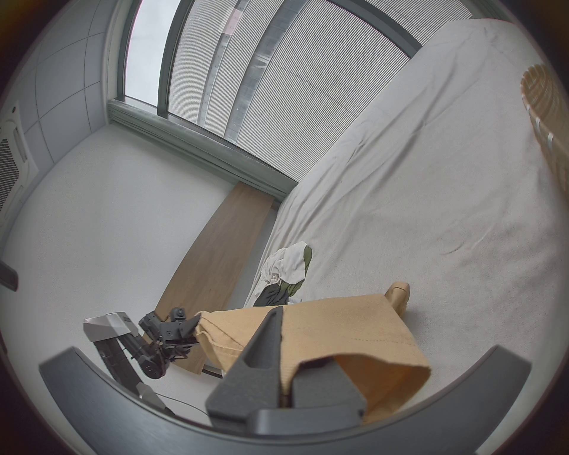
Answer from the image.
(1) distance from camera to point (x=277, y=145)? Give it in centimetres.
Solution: Roughly 121.6 centimetres from the viewpoint.
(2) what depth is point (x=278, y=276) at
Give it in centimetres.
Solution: About 59.0 centimetres.
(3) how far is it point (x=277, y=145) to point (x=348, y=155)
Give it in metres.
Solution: About 0.787 metres, straight-line.
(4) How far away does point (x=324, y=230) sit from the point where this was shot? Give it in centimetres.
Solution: 50.7 centimetres, roughly.
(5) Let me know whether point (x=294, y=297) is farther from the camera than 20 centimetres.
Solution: Yes
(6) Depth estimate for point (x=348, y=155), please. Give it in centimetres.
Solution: Its depth is about 61.7 centimetres.
